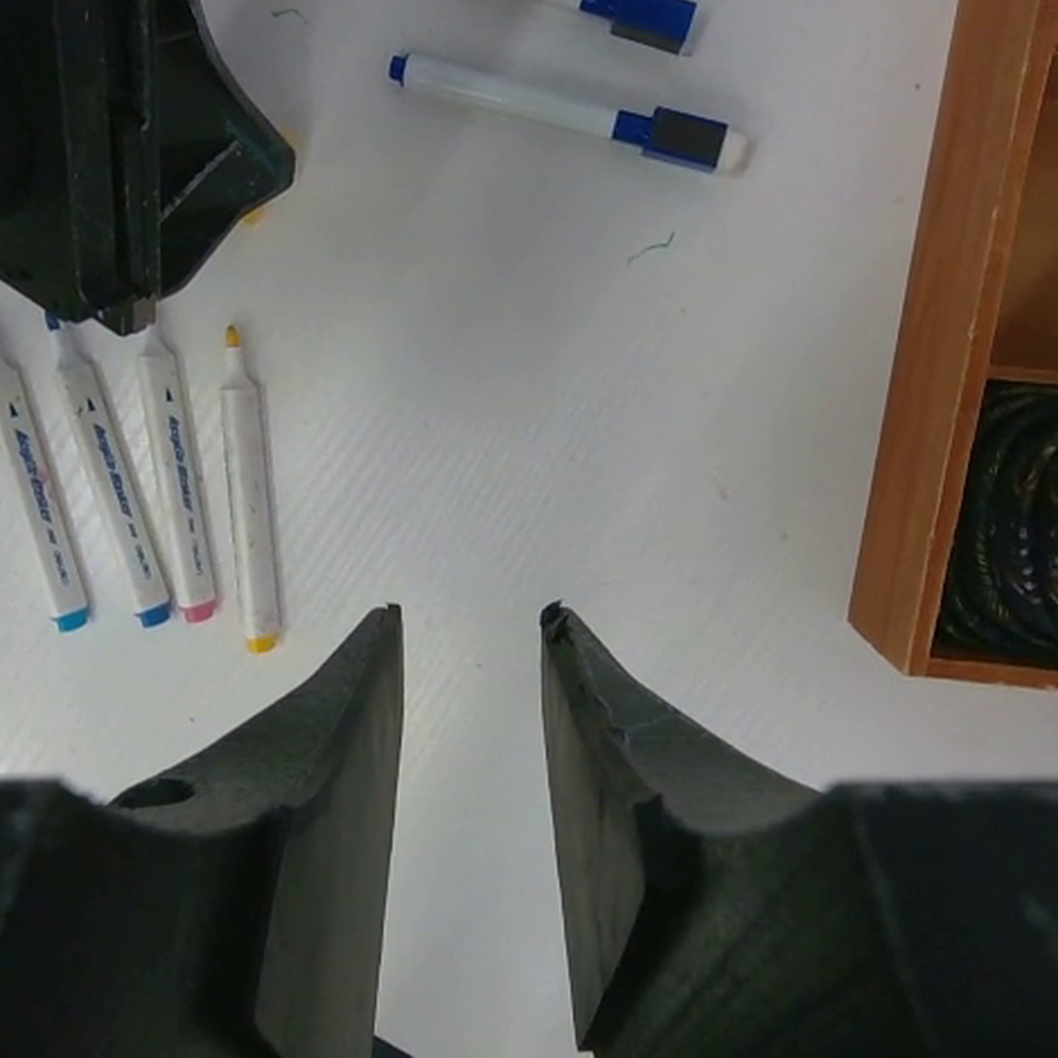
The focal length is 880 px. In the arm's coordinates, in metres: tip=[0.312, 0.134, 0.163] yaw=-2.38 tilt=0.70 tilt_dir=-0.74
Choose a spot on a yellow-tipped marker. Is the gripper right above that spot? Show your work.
Yellow-tipped marker: at (249, 488)
Spot straight below the gripper: (498, 484)
Error right in the image ≈ -0.083 m
Error up in the image ≈ -0.001 m
Image right, in the arm's axes = (cos(yaw), sin(yaw)) = (cos(-2.38), sin(-2.38)) = (-0.724, -0.690)
Image up, in the arm's axes = (-sin(yaw), cos(yaw)) = (0.690, -0.724)
Move = error right × image right + error up × image up = -0.083 × (-0.724, -0.690) + (-0.001) × (0.690, -0.724) = (0.059, 0.058) m
Goal = tip + move = (0.312, 0.134) + (0.059, 0.058) = (0.371, 0.192) m
Length of the move = √(0.059² + 0.058²) = 0.083 m
Lined up (within 0.02 m)? 0.083 ≥ 0.02, so no
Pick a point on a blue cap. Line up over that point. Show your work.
Blue cap: at (655, 19)
Spot straight below the gripper: (498, 484)
Error right in the image ≈ 0.045 m
Error up in the image ≈ 0.140 m
Image right, in the arm's axes = (cos(yaw), sin(yaw)) = (cos(-2.38), sin(-2.38)) = (-0.724, -0.690)
Image up, in the arm's axes = (-sin(yaw), cos(yaw)) = (0.690, -0.724)
Move = error right × image right + error up × image up = 0.045 × (-0.724, -0.690) + 0.140 × (0.690, -0.724) = (0.064, -0.132) m
Goal = tip + move = (0.312, 0.134) + (0.064, -0.132) = (0.376, 0.002) m
Length of the move = √(0.064² + (-0.132)²) = 0.147 m
Lined up already (within 0.02 m)? 0.147 ≥ 0.02, so no
